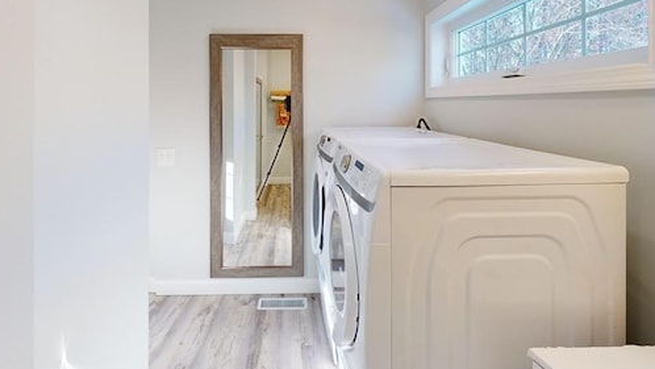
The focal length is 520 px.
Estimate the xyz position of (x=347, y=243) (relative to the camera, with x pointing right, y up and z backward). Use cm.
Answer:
(6, -18, -160)

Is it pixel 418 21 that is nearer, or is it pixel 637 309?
pixel 637 309

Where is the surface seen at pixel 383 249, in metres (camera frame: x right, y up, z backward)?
(0.14, -0.16, -1.31)

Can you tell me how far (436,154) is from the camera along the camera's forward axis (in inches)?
68.2

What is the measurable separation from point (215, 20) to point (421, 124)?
1.59 meters

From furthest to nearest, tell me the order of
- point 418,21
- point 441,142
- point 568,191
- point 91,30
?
1. point 418,21
2. point 441,142
3. point 91,30
4. point 568,191

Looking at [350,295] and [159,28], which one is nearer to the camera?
[350,295]

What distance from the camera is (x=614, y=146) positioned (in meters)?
1.62

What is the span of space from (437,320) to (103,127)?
120 cm

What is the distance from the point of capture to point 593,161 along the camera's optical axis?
1682 mm

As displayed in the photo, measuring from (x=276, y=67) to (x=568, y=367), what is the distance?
9.71 feet

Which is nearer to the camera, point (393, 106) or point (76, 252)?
point (76, 252)

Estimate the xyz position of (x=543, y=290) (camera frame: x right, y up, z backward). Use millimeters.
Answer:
(548, -269, -1353)

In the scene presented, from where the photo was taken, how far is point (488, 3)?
273 centimetres

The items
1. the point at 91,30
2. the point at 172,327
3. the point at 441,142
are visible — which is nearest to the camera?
the point at 91,30

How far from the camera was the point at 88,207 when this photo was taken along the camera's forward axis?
1578 mm

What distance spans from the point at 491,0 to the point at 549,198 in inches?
66.0

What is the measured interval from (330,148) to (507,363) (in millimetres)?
1455

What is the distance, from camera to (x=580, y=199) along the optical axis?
4.41 feet

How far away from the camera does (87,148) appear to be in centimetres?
157

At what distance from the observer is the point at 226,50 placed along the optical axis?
3584 mm

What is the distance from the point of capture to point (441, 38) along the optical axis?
3.47 m

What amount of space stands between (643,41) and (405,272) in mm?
1009
